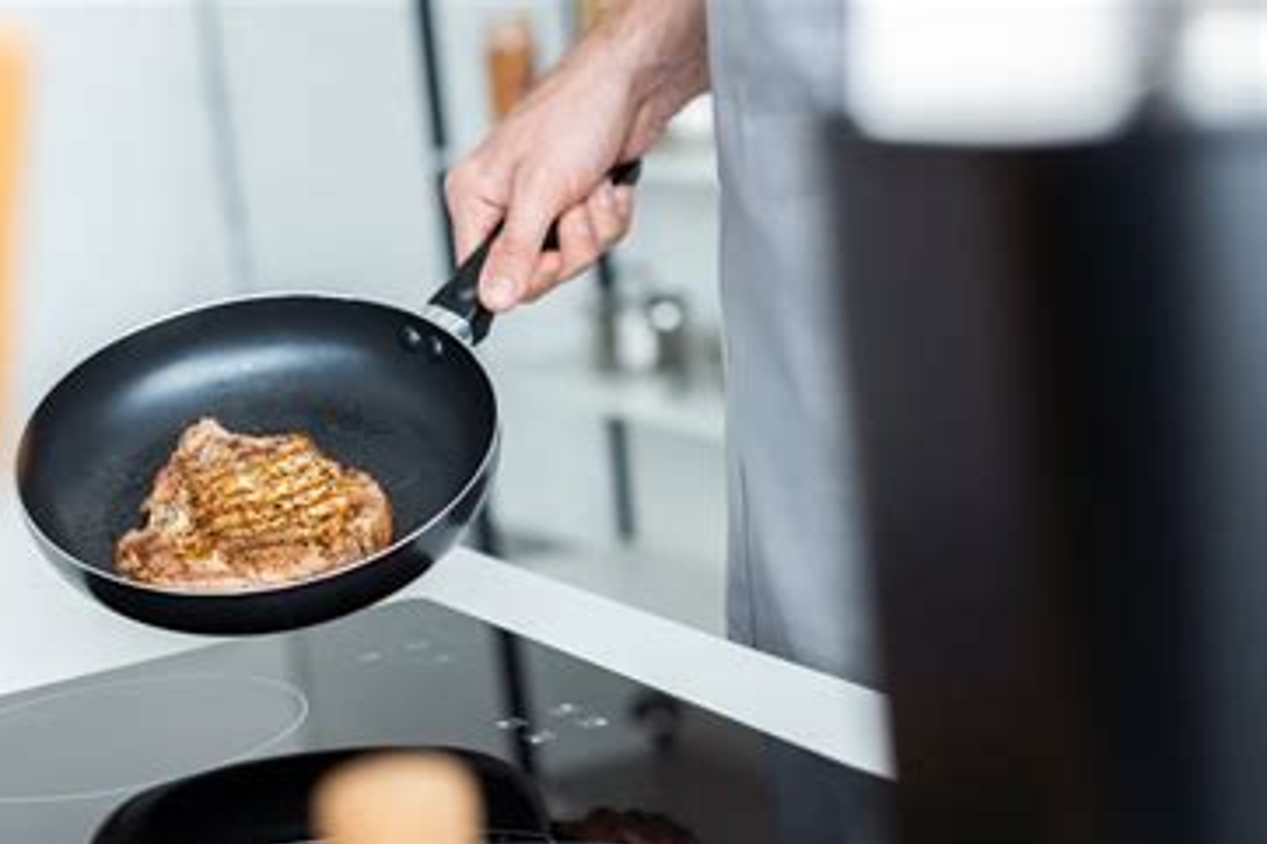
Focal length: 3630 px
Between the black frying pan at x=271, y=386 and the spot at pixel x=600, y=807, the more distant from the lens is the black frying pan at x=271, y=386.
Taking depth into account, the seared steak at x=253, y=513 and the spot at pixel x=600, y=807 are 0.9 feet apart.
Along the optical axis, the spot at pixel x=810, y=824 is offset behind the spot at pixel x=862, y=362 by 1.2 feet.
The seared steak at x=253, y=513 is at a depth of 5.4 feet.
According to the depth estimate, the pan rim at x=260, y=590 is 5.2 feet from the camera.
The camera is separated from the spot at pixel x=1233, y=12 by 3.1 feet.
